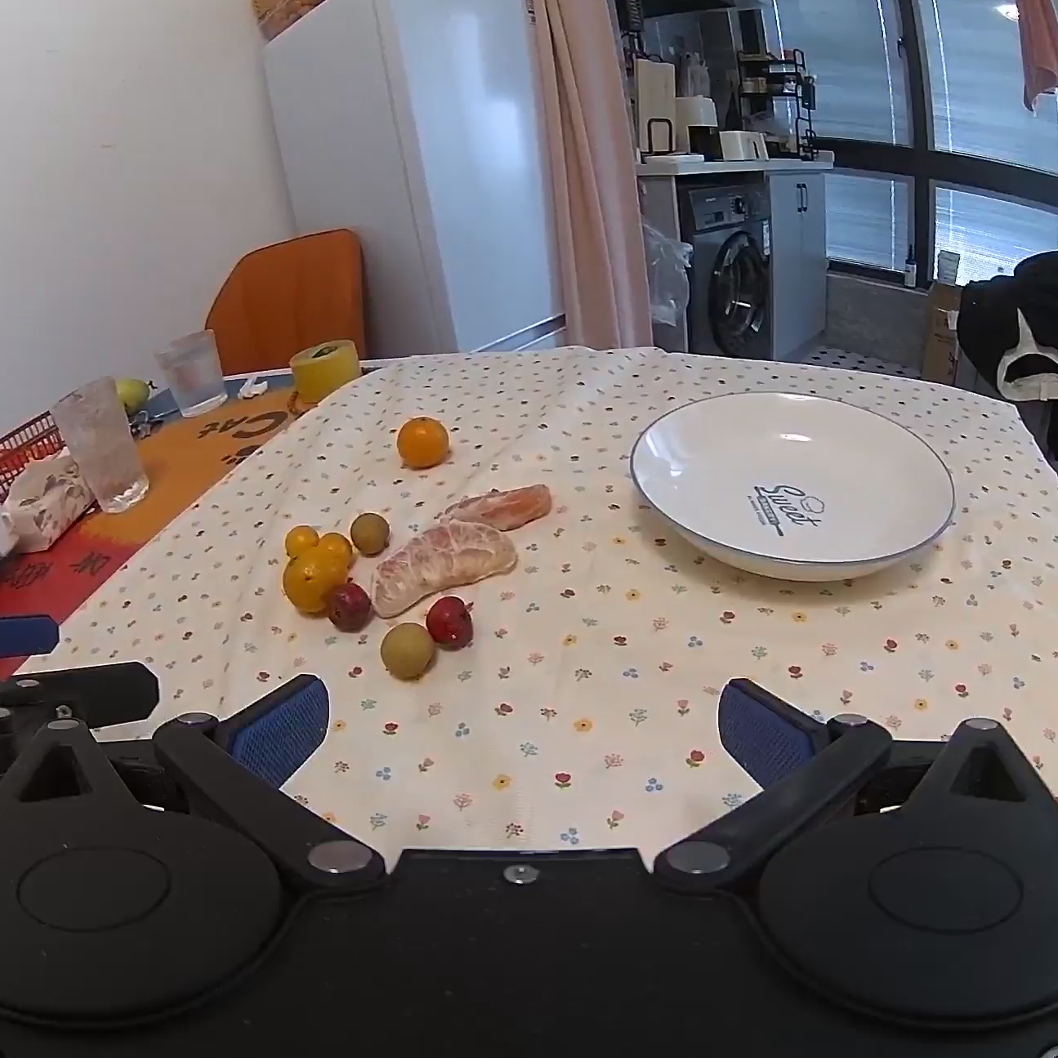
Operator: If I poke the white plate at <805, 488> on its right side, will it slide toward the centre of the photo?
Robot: yes
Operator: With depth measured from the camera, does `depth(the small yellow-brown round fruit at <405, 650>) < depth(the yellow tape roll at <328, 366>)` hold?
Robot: yes
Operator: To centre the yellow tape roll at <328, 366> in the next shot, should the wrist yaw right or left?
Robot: left
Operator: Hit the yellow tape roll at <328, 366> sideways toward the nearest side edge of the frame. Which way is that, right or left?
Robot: left
